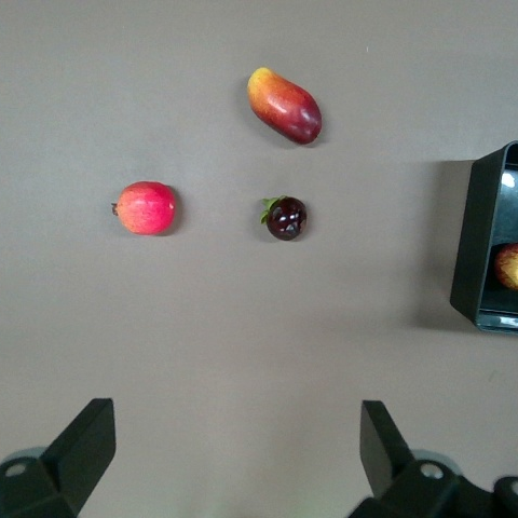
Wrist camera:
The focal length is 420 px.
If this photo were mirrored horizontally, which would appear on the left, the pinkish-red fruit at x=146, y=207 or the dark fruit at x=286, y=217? The dark fruit.
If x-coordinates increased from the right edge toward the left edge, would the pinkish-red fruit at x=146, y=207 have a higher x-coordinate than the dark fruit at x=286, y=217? Yes.
